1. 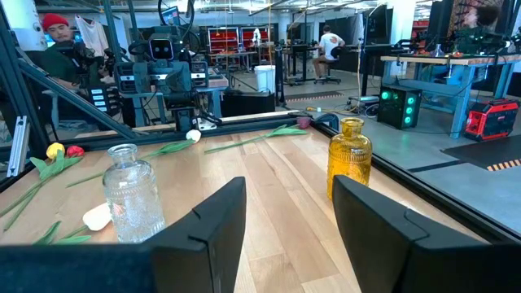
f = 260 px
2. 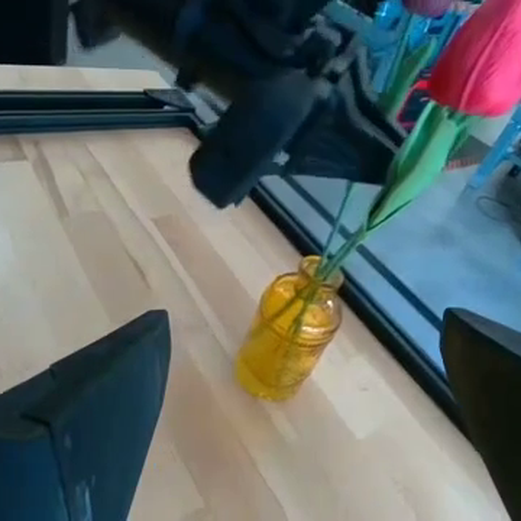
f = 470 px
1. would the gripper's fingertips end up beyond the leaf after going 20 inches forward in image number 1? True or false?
True.
